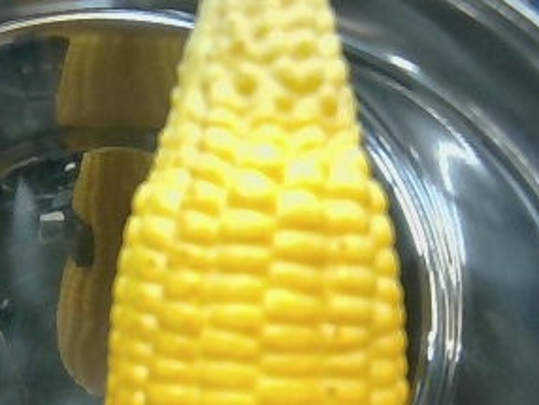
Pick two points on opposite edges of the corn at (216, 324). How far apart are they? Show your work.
Real size ≈ 3.9 cm
Endpoints: (112, 324), (402, 324)
Size in the image = 402 − 112 = 290 px
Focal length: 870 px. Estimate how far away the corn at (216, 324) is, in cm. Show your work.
Depth = focal length × real size / size in the image = 870 × 3.9 / 290 = 11.7 cm
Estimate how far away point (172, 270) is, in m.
0.11
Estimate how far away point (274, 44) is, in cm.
11.2
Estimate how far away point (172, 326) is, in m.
0.11
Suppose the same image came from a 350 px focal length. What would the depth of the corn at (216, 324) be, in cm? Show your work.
Depth = focal length × real size / size in the image = 350 × 3.9 / 290 = 4.7 cm
